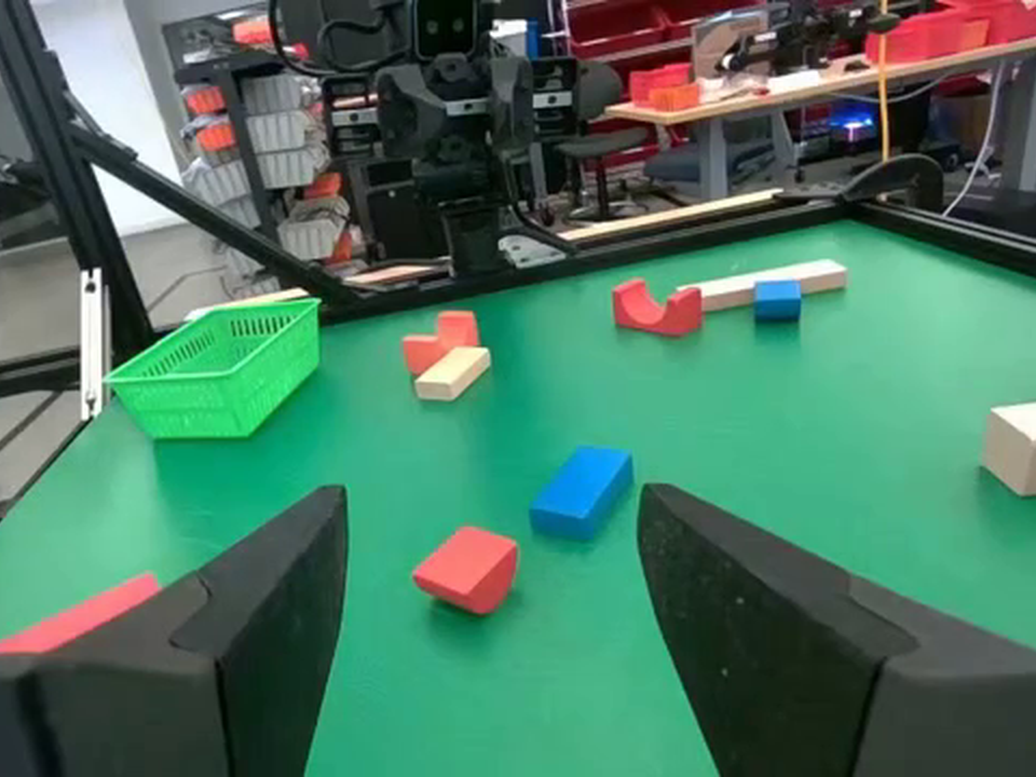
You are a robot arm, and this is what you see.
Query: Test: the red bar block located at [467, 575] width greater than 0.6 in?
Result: Yes.
